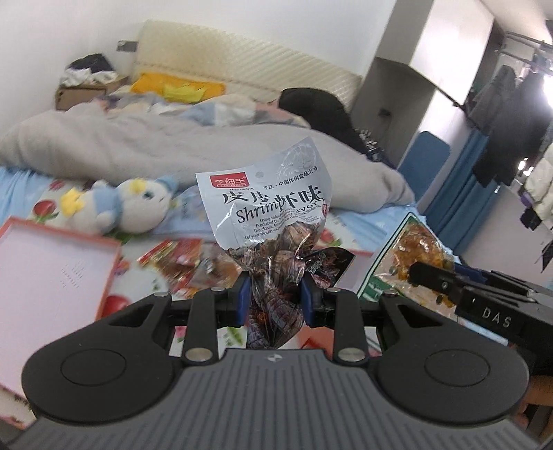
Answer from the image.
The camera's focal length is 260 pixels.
distance the silver shrimp-flavour snack bag located at (270,222) and the plush toy located at (117,208)
423 mm

Depth of the grey duvet located at (173,145) from the viewer?
732 mm

Which of these two is further from the camera: the plush toy located at (117,208), the silver shrimp-flavour snack bag located at (270,222)?
The plush toy

Please compare the point at (414,318) and the point at (429,195) and say which is nearer to the camera.
The point at (414,318)

depth of the point at (159,77)
1462 mm

Which one is more distant from the lens: the point at (395,143) or the point at (222,75)?
The point at (395,143)

